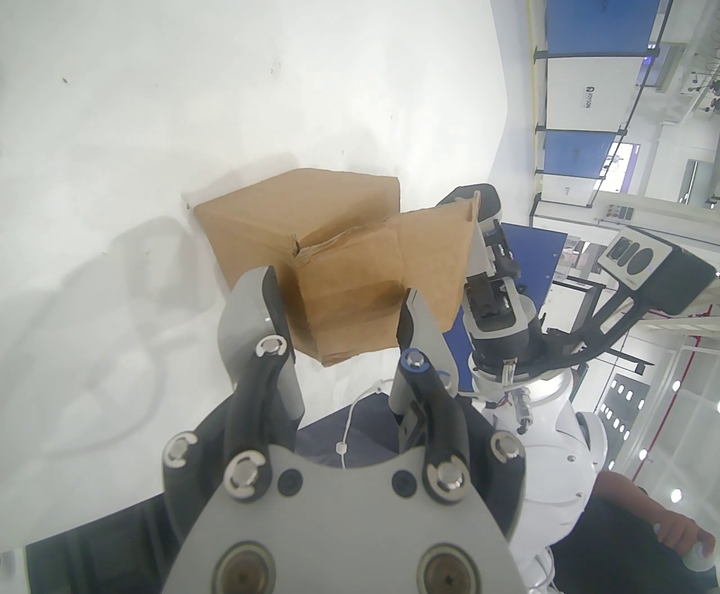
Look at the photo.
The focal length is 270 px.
<question>What's the range from the camera to the spot at (566, 478)?</question>
<answer>The estimated depth of the spot at (566, 478) from the camera is 20.7 centimeters.</answer>
<question>I'm wondering how far the spot at (643, 235) is from the spot at (506, 230).</question>
<answer>The actual distance between the spot at (506, 230) and the spot at (643, 235) is close to 49.8 centimeters.</answer>
<question>Would the spot at (541, 170) be farther from the viewpoint than the spot at (232, 201)? True or false?</question>
<answer>true</answer>
<question>Estimate the distance that separates the spot at (97, 149) and the spot at (566, 478).</question>
<answer>Going straight from the spot at (97, 149) to the spot at (566, 478) covers 37.2 centimeters.</answer>
